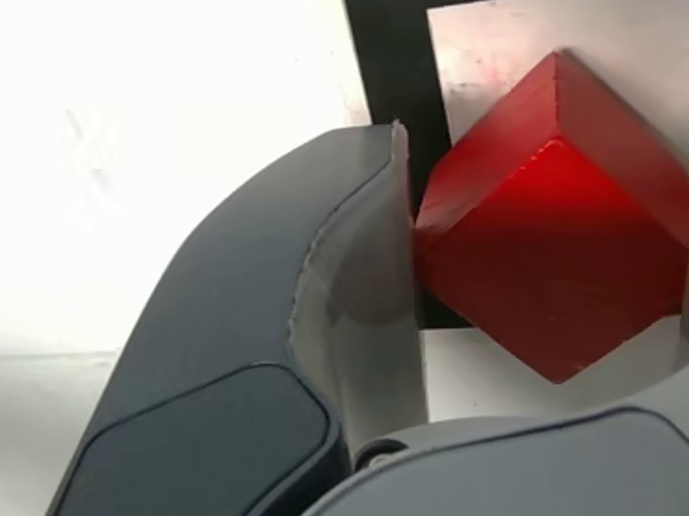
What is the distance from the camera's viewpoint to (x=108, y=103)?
0.609 feet

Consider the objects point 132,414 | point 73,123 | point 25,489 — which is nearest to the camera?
point 132,414

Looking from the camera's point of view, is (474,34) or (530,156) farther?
(474,34)

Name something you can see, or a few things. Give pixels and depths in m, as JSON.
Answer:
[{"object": "red cube", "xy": [558, 218], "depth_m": 0.119}]

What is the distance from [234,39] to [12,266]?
0.353 ft

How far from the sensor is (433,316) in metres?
0.201

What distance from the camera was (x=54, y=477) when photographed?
0.931ft

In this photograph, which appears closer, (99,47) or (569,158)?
(569,158)

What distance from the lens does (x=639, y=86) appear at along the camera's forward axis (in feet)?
0.499

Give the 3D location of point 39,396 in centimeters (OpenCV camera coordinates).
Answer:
(-10.2, 4.6, 25.8)

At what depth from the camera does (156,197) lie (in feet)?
0.654

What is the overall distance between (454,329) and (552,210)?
0.289ft

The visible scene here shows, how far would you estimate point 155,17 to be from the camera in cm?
16.9

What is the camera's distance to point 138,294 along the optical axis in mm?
221

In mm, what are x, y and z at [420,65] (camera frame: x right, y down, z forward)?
(17, -44, 161)

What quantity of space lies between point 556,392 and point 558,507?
0.514ft

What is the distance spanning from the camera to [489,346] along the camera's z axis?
203 mm

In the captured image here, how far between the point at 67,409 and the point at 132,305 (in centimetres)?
5.9
